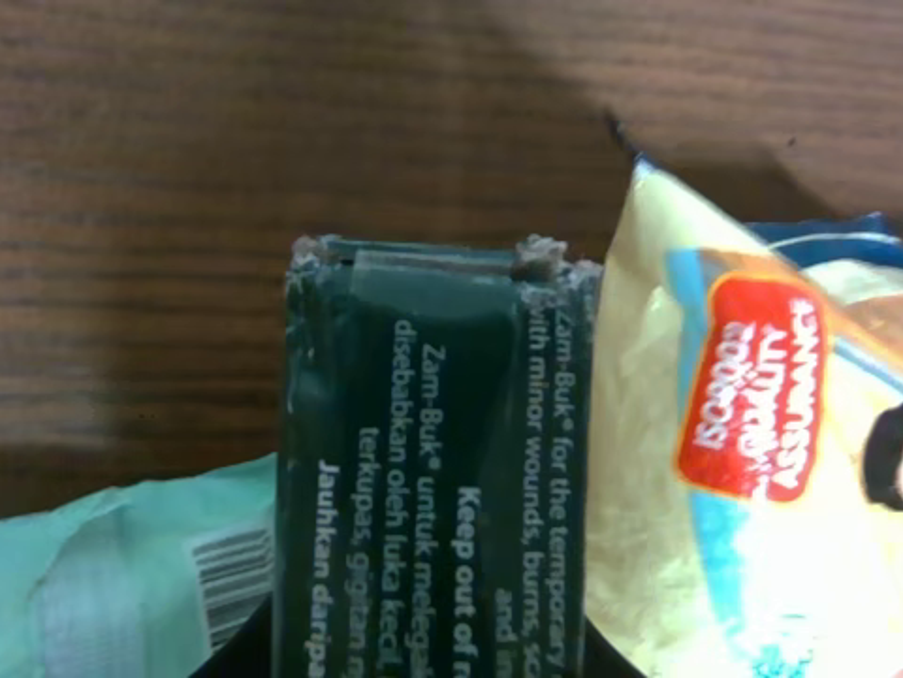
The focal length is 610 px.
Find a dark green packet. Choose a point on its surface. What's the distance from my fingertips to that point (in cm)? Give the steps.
Where the fingertips would meet: at (405, 556), depth ~ 9.5 cm
Dark green packet: at (441, 332), depth ~ 6.4 cm
Forward = object depth - fingertip depth = 6.4 - 9.5 = -3.1 cm
Right of the fingertips ~ 0.4 cm
Down from the fingertips ~ -3.4 cm
Total distance = sqrt(forward**2 + right**2 + down**2) = sqrt((-3.1)**2 + 0.4**2 + (-3.4)**2) = 4.6 cm
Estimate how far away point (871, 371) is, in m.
0.095
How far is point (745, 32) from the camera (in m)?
0.151
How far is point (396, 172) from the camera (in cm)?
13.0
